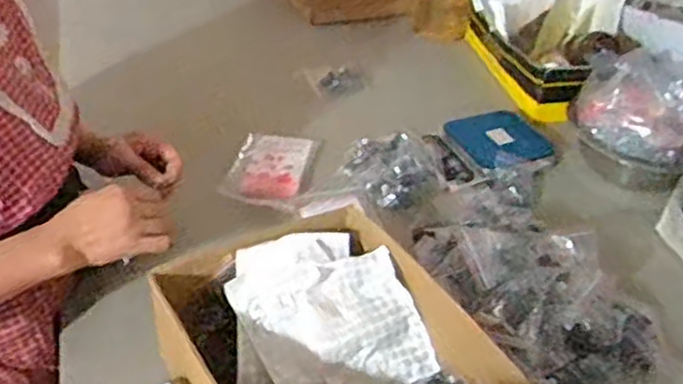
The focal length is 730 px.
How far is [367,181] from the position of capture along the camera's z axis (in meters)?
1.10

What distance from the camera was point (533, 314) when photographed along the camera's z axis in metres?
0.82

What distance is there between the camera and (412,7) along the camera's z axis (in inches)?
59.31

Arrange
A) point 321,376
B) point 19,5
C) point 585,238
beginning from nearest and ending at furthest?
point 321,376, point 19,5, point 585,238

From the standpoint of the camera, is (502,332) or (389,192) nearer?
(502,332)

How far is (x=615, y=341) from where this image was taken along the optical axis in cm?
85.3

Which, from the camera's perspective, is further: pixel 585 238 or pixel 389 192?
pixel 389 192

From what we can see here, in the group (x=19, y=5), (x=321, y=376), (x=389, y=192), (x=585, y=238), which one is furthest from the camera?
(x=389, y=192)

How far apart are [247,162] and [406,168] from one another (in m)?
0.25

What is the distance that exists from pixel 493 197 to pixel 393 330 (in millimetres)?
382

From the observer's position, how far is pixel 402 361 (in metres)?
0.79

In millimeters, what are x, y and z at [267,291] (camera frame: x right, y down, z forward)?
(-77, 106, 784)

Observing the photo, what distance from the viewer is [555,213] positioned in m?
1.14

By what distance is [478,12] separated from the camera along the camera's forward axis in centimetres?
142.7

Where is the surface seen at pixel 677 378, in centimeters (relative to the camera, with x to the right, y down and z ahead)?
(40.9, 22.6, 86.9)

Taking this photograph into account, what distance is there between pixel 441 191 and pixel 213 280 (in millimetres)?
436

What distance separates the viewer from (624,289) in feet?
2.99

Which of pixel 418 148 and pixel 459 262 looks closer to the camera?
pixel 459 262

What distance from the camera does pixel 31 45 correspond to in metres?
0.85

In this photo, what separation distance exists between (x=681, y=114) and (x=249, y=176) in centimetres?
70.0

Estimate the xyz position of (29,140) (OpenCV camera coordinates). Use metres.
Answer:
(-0.324, -0.054, 0.776)

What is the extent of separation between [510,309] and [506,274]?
1.63 inches

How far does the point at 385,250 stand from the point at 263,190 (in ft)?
1.01
